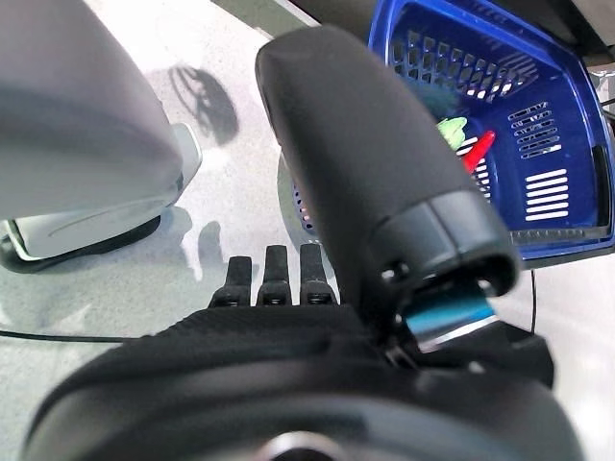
- lens-to-basket seen at (549, 191) distance (m): 0.481
- camera range to point (499, 141) (m): 0.538
- camera-to-point (292, 218) distance (m): 0.523
- depth at point (576, 58) (m): 0.427
- farther one between point (534, 132) and point (118, 339): point (534, 132)
- lens-to-point (516, 181) distance (m): 0.518
